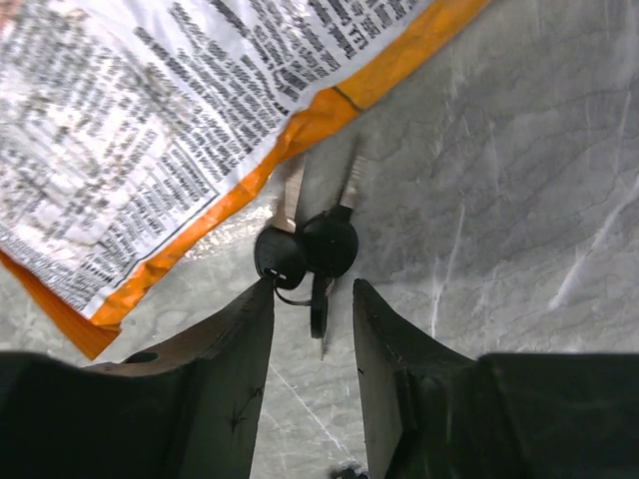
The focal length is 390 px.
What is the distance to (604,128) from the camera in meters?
0.118

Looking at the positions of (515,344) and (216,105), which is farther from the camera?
(515,344)

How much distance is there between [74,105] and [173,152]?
27 mm

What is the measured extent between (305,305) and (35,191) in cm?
10.1

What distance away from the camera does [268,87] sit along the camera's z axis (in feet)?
0.304

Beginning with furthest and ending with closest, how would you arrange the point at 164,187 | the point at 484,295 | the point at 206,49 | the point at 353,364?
the point at 353,364 → the point at 484,295 → the point at 164,187 → the point at 206,49

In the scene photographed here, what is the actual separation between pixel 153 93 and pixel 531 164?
4.47 inches

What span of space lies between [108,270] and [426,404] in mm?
112

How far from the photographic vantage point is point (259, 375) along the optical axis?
0.387 feet

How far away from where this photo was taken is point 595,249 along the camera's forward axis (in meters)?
0.138

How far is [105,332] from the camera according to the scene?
0.149 meters

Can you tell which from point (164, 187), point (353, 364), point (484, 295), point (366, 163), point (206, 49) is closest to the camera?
point (206, 49)

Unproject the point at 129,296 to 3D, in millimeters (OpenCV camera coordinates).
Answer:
(-68, 20, 134)

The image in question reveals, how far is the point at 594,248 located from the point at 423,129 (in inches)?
2.98

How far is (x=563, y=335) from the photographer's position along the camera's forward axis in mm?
158

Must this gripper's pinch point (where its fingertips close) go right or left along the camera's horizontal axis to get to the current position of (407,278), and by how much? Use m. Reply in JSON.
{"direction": "right", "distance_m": 0.037}

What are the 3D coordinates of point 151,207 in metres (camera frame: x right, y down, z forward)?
(-0.051, -0.009, 0.114)

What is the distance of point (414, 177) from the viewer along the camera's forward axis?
13.2 cm

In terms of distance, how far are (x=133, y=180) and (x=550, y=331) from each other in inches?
6.38

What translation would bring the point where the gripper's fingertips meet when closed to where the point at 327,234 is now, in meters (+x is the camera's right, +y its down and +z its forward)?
(0.006, -0.020, -0.009)

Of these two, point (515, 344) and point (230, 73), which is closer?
point (230, 73)

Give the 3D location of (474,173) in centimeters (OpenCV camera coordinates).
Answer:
(4.9, -2.1, 12.9)

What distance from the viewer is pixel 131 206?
0.115m

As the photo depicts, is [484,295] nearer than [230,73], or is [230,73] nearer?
[230,73]

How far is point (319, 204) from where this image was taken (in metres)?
0.141

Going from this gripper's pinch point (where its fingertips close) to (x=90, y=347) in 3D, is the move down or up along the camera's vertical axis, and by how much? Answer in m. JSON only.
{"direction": "down", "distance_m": 0.023}

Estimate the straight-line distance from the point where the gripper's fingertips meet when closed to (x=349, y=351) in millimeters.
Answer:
45
